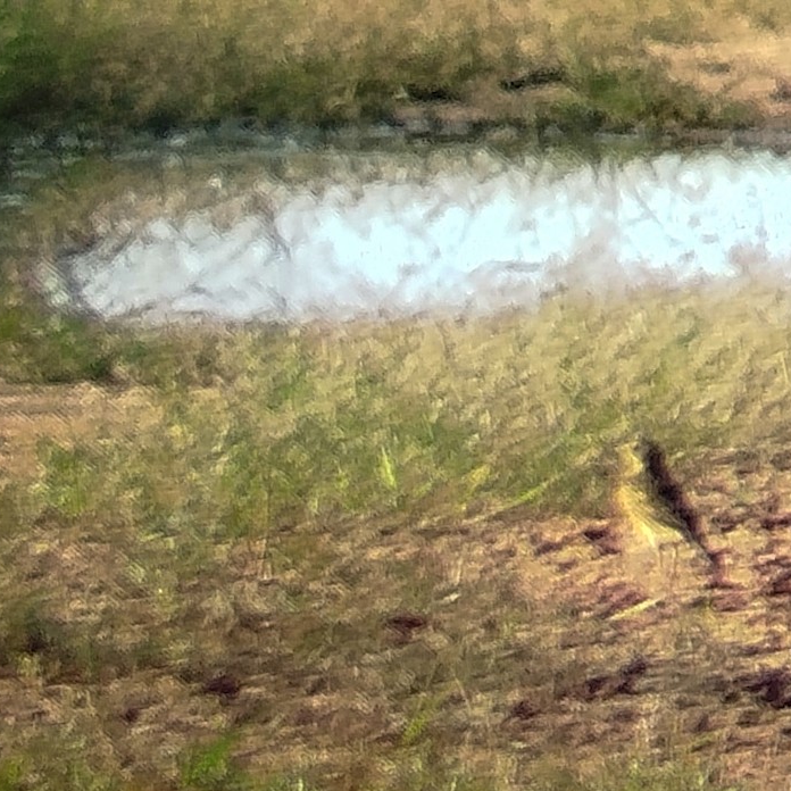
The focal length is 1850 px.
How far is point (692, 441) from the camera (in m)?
1.928
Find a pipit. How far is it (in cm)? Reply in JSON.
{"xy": [656, 502], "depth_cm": 190.6}
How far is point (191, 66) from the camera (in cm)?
196.4
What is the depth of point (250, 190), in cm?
198.4
